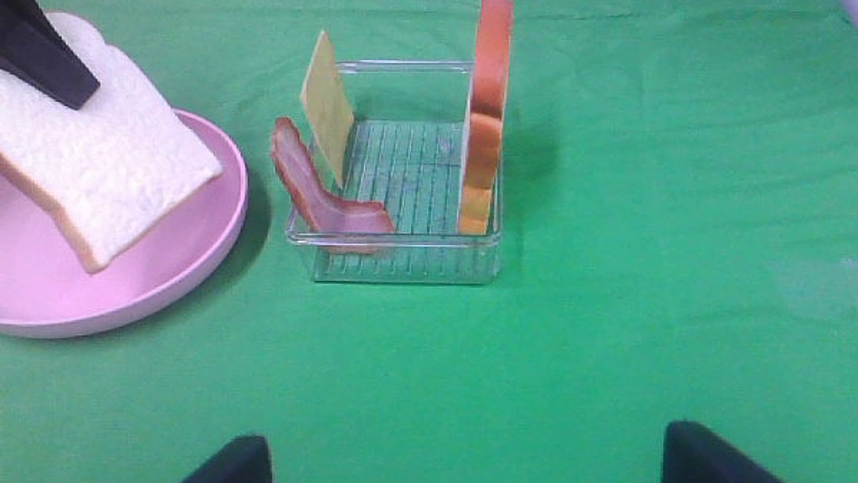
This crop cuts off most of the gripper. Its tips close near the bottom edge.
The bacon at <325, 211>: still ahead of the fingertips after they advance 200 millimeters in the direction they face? Yes.
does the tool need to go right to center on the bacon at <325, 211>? No.
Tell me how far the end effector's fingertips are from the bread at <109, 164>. 376 millimeters.
